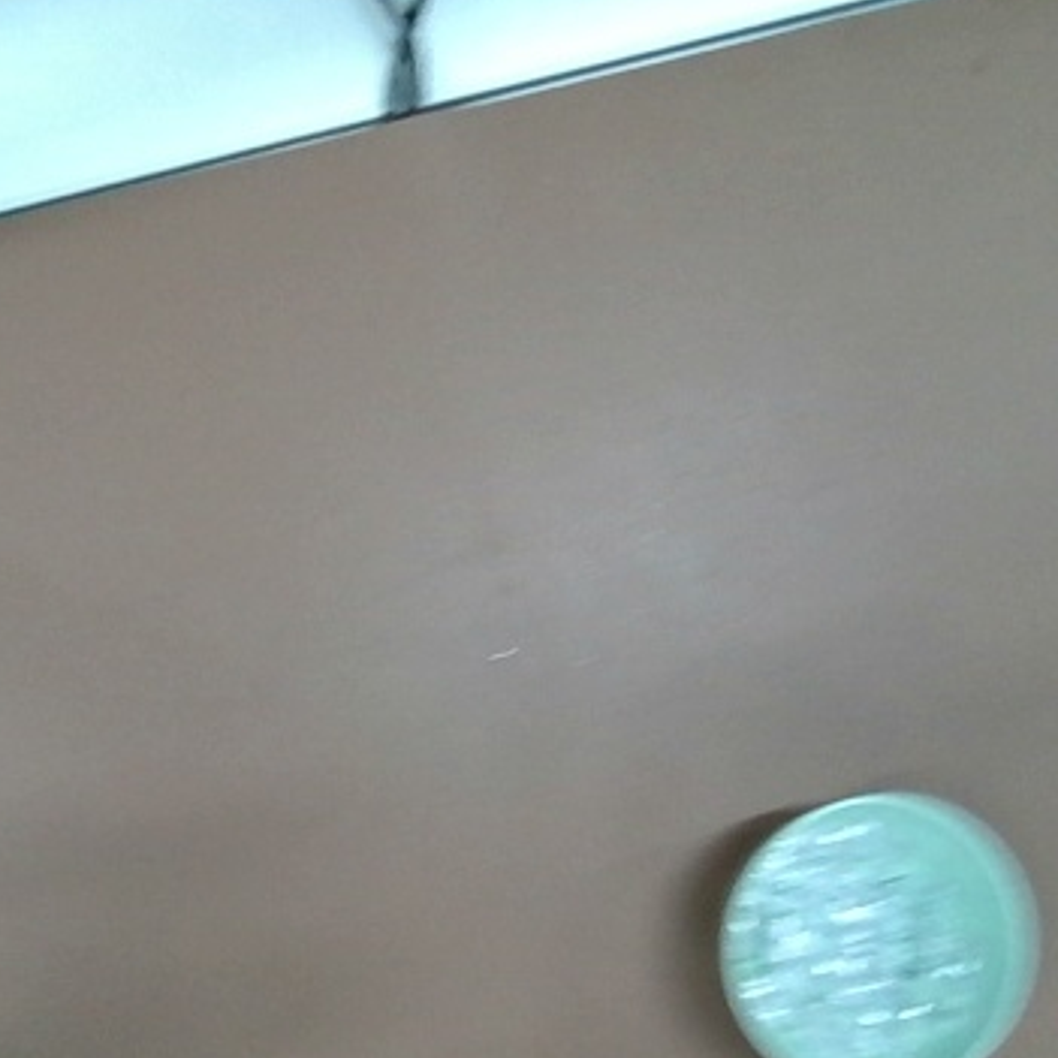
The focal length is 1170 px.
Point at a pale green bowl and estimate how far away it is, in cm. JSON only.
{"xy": [878, 932], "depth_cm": 55.0}
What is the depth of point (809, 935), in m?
0.547
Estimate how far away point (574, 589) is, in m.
0.565
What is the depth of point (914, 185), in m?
0.573
